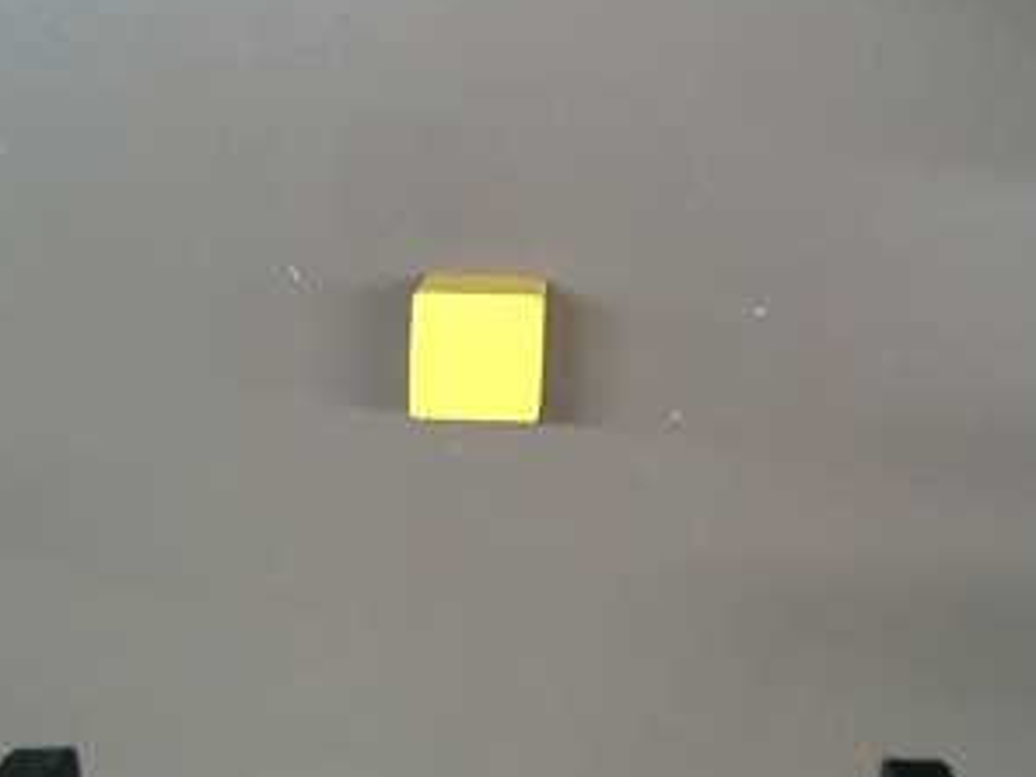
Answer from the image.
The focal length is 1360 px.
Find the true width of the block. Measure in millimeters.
About 52 millimeters.
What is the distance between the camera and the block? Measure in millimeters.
About 504 millimeters.
